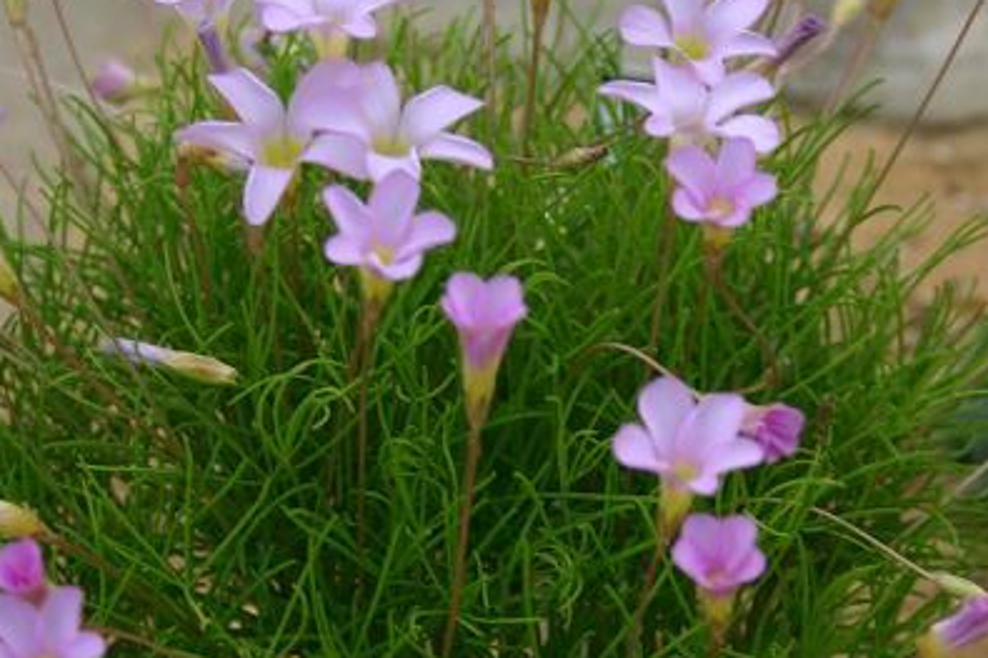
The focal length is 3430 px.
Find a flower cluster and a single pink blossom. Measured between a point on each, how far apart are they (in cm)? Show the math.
Flower cluster: pixel (33, 634), depth ≈ 57.1 cm
Single pink blossom: pixel (393, 126), depth ≈ 60.3 cm
Offset across the image ≈ 10.5 cm
Depth offset = 60.3 − 57.1 = 3.2 cm
Distance = √(offset across the image² + depth offset²) = √(10.5² + 3.2²) = 11.0 cm
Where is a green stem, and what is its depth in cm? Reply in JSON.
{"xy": [461, 549], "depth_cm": 59.4}
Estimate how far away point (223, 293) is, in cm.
68.2
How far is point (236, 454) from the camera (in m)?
0.670
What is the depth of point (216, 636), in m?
0.633
